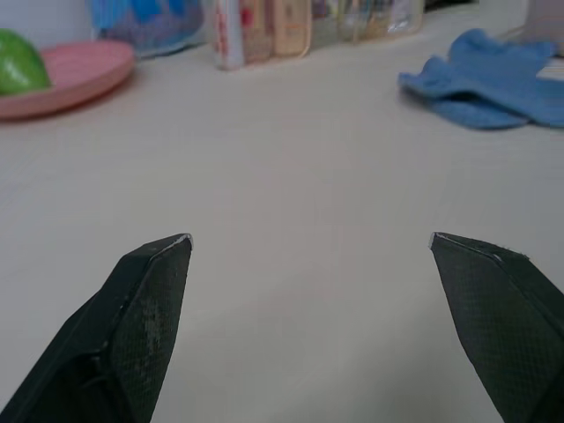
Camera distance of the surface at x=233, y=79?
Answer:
40.4cm
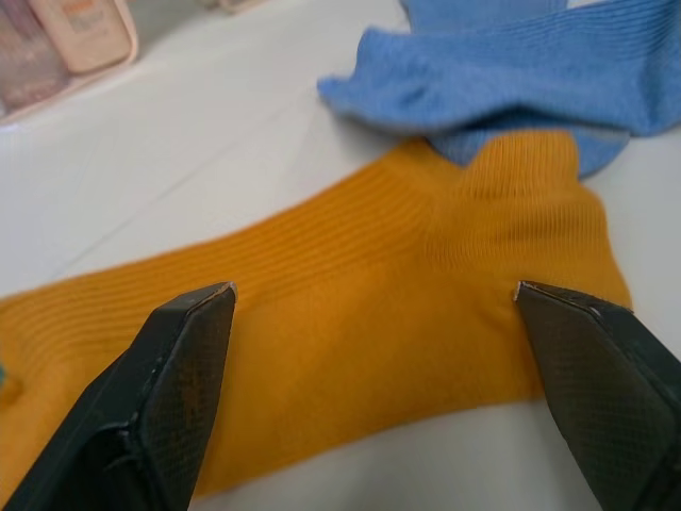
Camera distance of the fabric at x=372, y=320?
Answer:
10.8cm
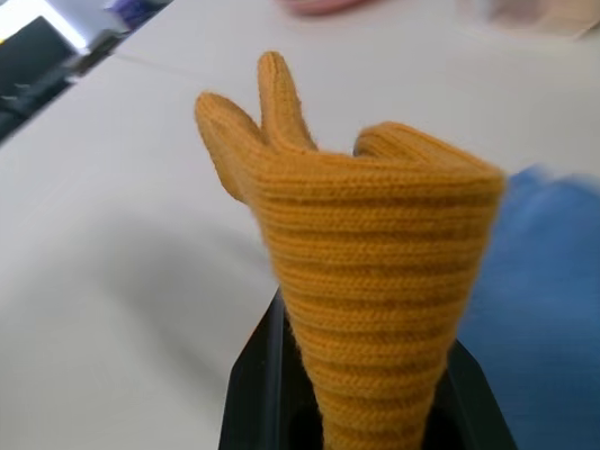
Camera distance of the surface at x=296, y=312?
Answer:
5.6cm
